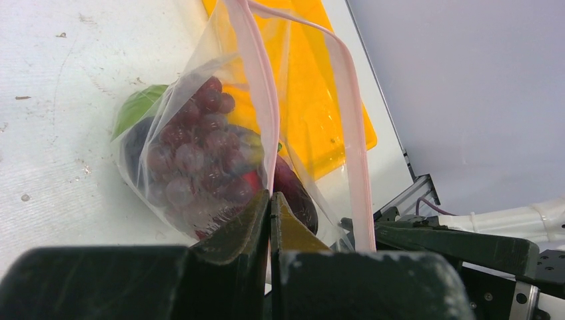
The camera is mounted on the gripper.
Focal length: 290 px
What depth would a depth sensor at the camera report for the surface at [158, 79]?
16.0 inches
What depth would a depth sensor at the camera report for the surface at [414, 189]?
29.8 inches
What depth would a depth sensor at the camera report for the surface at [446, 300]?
1.1 inches
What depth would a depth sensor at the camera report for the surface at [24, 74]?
12.5 inches
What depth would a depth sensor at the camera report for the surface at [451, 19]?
25.9 inches
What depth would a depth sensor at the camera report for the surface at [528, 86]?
23.5 inches
